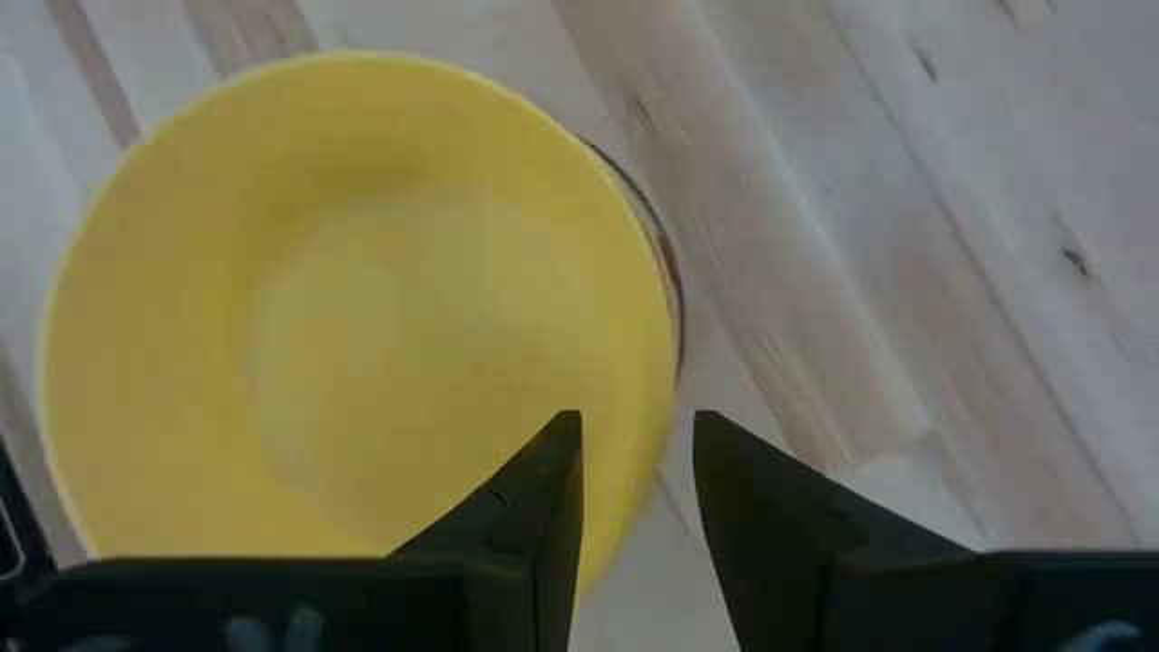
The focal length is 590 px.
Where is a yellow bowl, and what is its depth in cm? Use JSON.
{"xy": [359, 283], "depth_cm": 14.2}
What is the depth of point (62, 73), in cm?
26.1
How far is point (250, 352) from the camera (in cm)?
14.2
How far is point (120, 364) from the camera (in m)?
0.121
